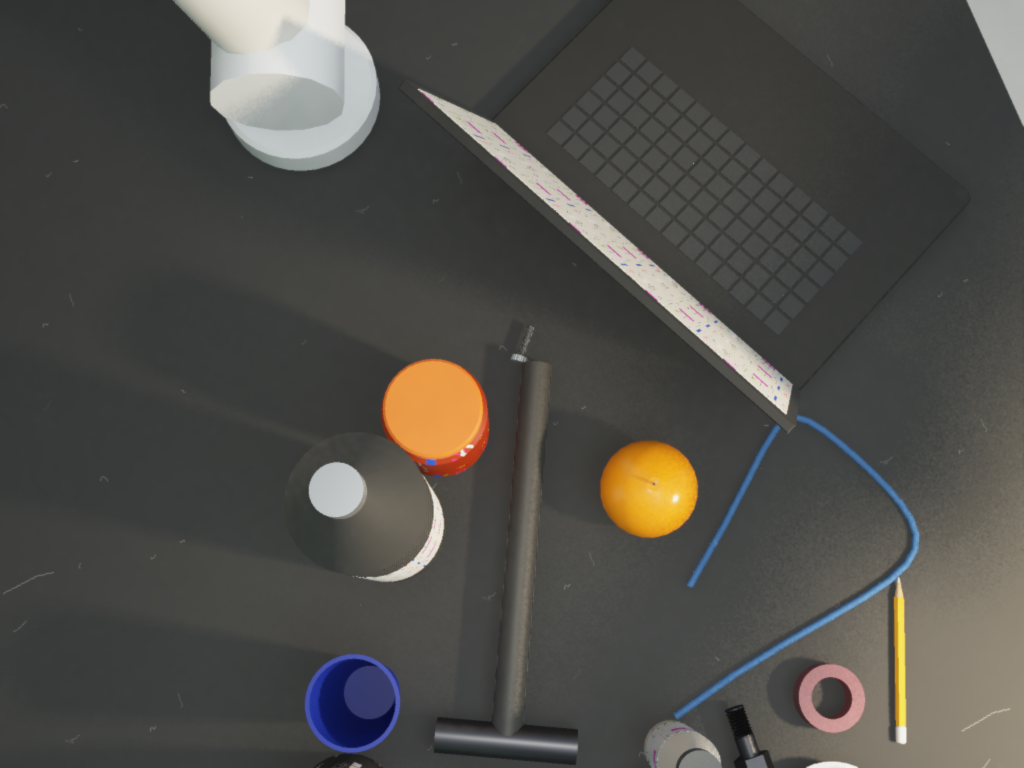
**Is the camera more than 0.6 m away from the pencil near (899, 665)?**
Yes

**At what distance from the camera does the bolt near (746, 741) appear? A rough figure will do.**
0.88 m

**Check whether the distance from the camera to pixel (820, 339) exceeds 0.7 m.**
Yes

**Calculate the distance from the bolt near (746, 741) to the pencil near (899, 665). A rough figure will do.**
0.14 m

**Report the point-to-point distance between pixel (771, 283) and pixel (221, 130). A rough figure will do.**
0.49 m

